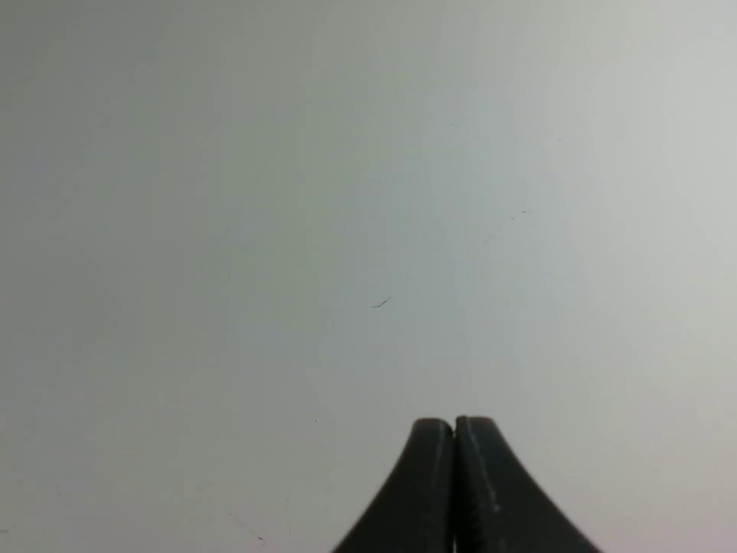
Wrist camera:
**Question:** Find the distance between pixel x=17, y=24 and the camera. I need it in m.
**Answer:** 0.770 m.

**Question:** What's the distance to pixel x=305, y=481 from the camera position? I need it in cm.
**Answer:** 68.7 cm.

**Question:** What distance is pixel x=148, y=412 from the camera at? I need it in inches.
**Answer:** 28.2 in.

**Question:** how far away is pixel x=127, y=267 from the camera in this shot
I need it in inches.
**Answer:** 28.8 in.

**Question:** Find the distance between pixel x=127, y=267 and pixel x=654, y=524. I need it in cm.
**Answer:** 57.3 cm.

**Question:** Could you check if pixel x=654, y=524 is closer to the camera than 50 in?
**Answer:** Yes.

